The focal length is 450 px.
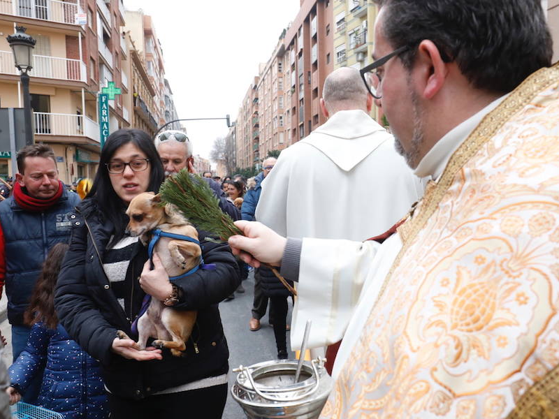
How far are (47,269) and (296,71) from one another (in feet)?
163

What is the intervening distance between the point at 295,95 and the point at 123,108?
21.4 metres

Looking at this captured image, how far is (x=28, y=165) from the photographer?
365 centimetres

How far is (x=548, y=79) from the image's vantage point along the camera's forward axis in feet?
3.04

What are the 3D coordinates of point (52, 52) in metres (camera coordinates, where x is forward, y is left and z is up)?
(24.75, 12.25, 8.52)

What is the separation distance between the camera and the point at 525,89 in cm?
95

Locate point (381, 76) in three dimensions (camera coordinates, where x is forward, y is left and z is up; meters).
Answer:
(1.23, -0.28, 0.36)

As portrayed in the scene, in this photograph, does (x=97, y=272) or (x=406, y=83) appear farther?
(x=97, y=272)

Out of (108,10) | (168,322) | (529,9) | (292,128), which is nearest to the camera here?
(529,9)

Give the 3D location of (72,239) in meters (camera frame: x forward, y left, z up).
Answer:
(2.36, 1.07, -0.15)

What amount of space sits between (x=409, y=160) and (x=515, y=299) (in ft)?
1.95

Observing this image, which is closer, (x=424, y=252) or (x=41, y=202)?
(x=424, y=252)

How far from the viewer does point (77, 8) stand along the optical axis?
81.6 feet

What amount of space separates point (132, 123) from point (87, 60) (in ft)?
51.1

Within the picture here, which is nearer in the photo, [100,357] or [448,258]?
[448,258]

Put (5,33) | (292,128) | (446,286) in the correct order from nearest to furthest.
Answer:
(446,286) < (5,33) < (292,128)

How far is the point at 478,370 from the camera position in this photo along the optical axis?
2.31ft

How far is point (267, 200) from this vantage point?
2965 millimetres

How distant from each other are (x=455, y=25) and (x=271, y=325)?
5.44m

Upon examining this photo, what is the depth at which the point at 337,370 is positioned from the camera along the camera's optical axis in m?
1.21

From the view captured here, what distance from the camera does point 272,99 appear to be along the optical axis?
6929 cm

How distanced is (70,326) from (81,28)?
26421mm

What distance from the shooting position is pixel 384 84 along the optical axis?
118 centimetres
